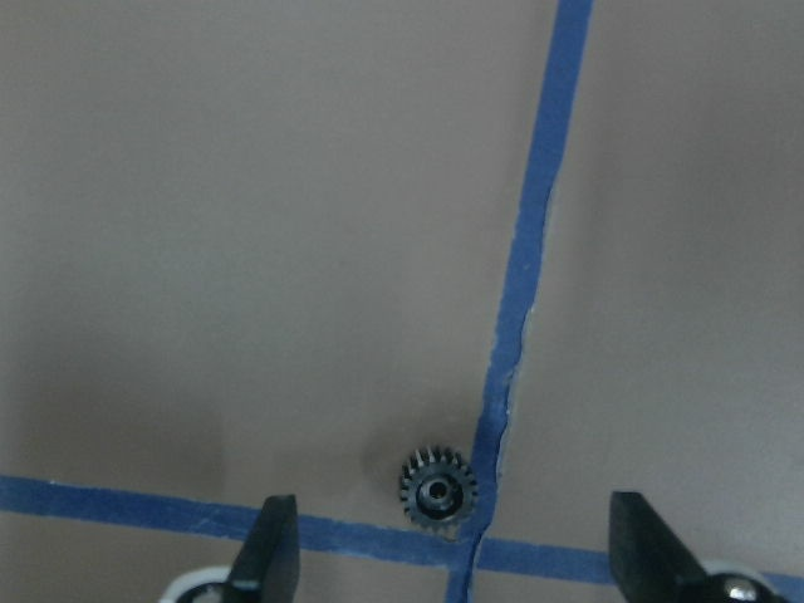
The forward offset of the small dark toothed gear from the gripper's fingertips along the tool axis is 0.3 inches.
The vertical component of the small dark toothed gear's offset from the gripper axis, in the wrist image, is 0.2 inches up.
